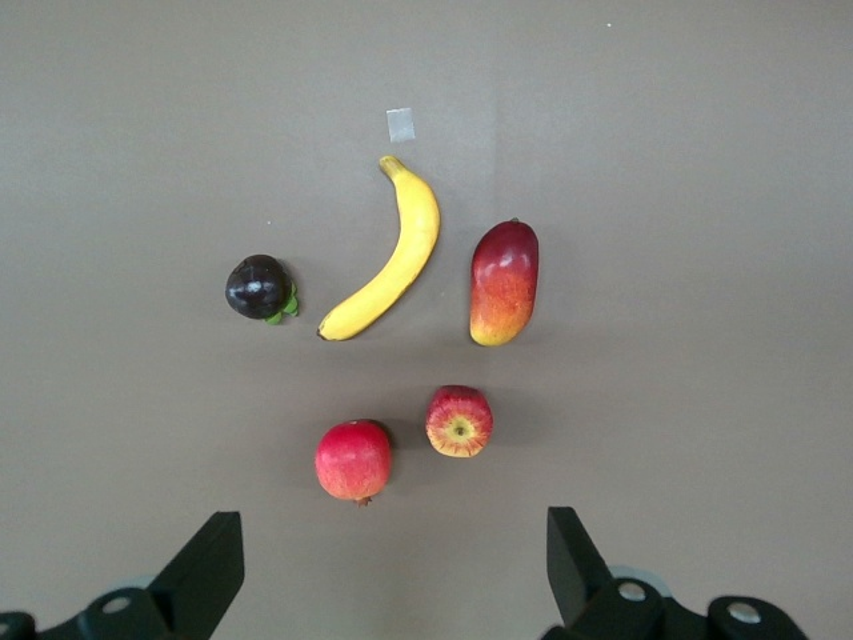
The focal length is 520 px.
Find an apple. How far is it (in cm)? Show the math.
Position in the image: (460, 419)
Edges: (459, 386), (459, 456)
Size in the image = 456 - 386 = 70 px
Actual size ~ 7.0 cm
Distance from the camera = focal length * actual size / size in the image = 520 * 7.0 / 70 = 52.0 cm
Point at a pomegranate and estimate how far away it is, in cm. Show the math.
Position in the image: (353, 452)
Edges: (353, 420), (353, 499)
Size in the image = 499 - 420 = 79 px
Actual size ~ 7.6 cm
Distance from the camera = focal length * actual size / size in the image = 520 * 7.6 / 79 = 50.0 cm
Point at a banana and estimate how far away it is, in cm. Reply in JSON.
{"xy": [375, 299], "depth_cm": 49.6}
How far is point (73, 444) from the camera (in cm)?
57.1
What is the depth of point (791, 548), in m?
0.58
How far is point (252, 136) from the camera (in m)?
0.50
